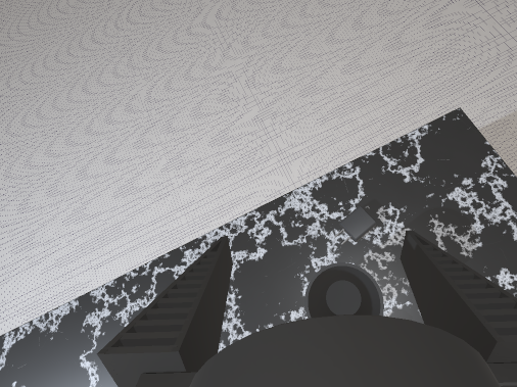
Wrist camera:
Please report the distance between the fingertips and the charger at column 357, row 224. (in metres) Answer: 0.238 metres
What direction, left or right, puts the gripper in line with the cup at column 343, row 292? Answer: Right
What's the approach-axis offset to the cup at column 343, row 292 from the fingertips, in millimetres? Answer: 143 millimetres
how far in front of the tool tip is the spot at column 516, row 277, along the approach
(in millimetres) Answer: 134 millimetres
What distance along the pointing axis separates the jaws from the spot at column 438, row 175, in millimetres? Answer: 240 millimetres
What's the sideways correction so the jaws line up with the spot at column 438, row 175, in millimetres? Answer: 188 millimetres right
